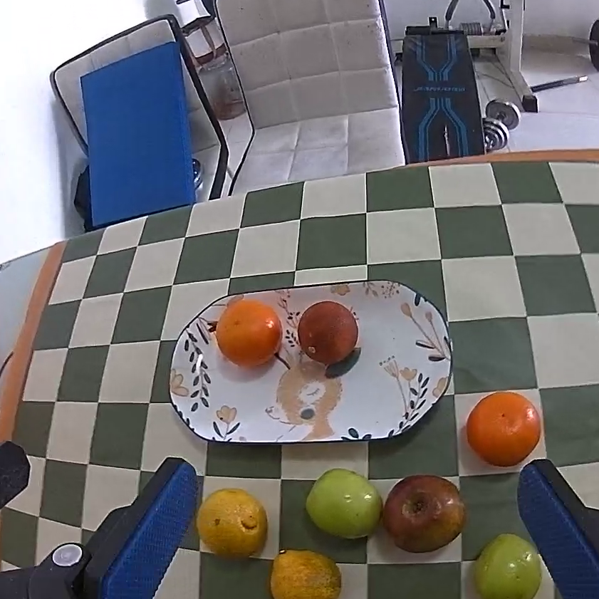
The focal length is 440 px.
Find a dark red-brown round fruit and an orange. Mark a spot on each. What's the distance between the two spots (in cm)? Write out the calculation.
Dark red-brown round fruit: at (329, 331), depth ≈ 37.7 cm
Orange: at (249, 333), depth ≈ 38.9 cm
Gap in the image plane ≈ 7.3 cm
Depth gap = 38.9 - 37.7 = 1.2 cm
Total distance = √(gap in the image plane² + depth gap²) = √(7.3² + 1.2²) = 7.4 cm
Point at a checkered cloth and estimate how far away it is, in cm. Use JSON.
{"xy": [573, 258], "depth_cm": 42.8}
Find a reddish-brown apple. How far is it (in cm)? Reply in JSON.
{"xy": [425, 513], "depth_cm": 30.0}
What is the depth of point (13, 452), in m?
0.117
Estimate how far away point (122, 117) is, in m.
0.863
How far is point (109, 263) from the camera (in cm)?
53.9
